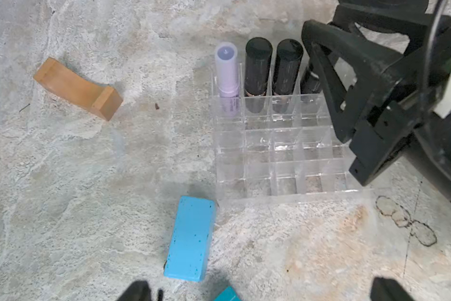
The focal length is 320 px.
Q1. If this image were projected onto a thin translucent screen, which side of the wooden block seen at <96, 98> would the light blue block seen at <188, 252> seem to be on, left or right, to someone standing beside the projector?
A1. right

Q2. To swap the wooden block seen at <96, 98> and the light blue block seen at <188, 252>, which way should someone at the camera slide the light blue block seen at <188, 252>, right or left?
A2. left

